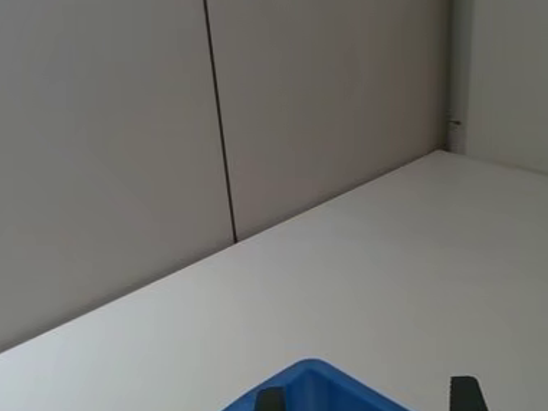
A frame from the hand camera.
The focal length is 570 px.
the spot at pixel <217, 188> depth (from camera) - 615 millimeters
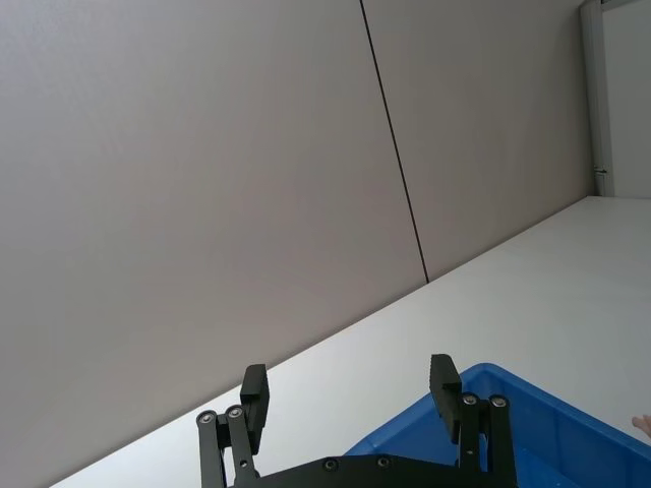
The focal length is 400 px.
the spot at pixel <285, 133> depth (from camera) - 504 millimeters
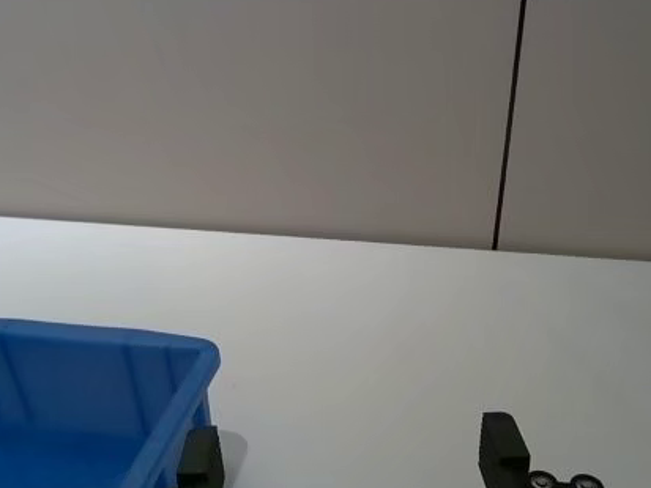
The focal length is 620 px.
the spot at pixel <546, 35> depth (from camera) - 472 millimeters
